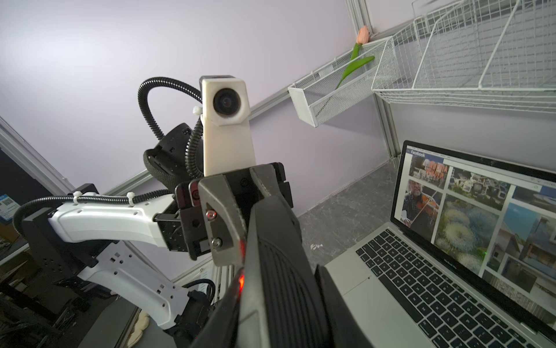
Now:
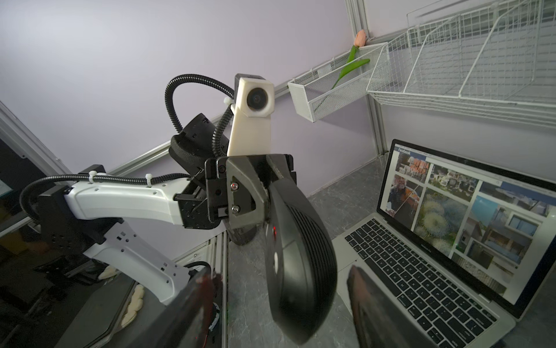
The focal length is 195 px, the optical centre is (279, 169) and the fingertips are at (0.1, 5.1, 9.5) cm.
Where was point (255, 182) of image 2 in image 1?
[230, 210]
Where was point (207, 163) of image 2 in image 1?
[178, 190]
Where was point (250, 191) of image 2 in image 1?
[226, 223]
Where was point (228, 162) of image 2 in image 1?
[200, 186]
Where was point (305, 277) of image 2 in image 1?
out of view
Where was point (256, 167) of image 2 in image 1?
[238, 185]
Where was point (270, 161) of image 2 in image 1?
[254, 175]
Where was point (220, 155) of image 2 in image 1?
[195, 175]
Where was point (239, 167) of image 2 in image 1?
[212, 191]
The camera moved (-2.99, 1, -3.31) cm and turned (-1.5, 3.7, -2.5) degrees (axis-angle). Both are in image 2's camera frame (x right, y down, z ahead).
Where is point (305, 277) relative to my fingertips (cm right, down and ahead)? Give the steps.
Same point in image 1: out of view, so can't triangulate
Depth ≈ 9.2 cm
Right of the camera ≈ 1.3 cm
Down from the camera ≈ 4.8 cm
From the fingertips = (right, down, depth) - fingertips = (1.3, 4.8, 9.2) - (0.1, 5.1, 9.5) = (1.2, -0.3, -0.3) cm
Between the fingers? yes
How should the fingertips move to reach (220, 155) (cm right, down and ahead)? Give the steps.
Same point in image 1: (195, 175)
Lens distortion: small
Without the rotation = (195, 175) rotated by (1.5, -3.7, 2.5) degrees = (180, 166)
Parallax in x = 180 - 220 = -40 px
Pixels from centre = 180 - 279 = -99 px
Depth = (focal length · move right - pixels from centre · move ahead) / parallax = (195 · (-2.99) - (-99) · (-3.31)) / (-40) = (-583.05 - 327.69) / (-40) = -910.74 / (-40) = 22.8 cm
Right of the camera = (x - centre x) · depth / focal length = (220 - 279) · 22.8 / 195 = -6.9 cm
Down from the camera = (y - centre y) · depth / focal length = (155 - 169) · 22.8 / 195 = -1.6 cm
From the fingertips = (right, down, depth) - fingertips = (-6.9, -1.6, 22.8) - (0.1, 5.1, 9.5) = (-7.0, -6.7, 13.3) cm
Between the fingers? no
